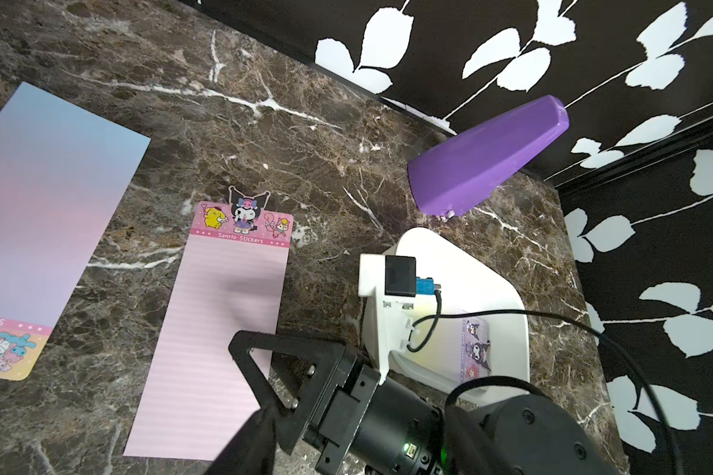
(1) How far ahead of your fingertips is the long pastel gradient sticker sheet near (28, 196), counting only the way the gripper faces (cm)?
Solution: ~16.3 centimeters.
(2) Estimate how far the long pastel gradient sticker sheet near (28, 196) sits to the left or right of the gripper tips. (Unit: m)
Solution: Left: 0.254 meters.
